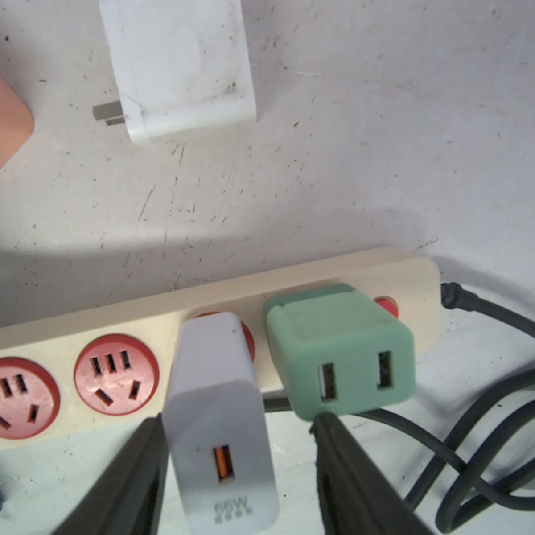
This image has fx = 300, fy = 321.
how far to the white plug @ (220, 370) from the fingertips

2.1 cm

